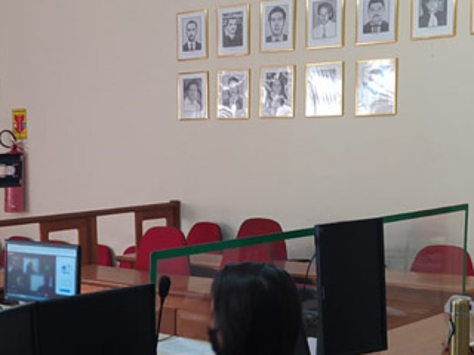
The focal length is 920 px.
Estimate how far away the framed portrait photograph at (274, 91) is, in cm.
647.3
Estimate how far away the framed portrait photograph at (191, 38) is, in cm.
687.5
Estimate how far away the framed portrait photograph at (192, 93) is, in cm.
695.5
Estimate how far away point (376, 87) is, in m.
5.980
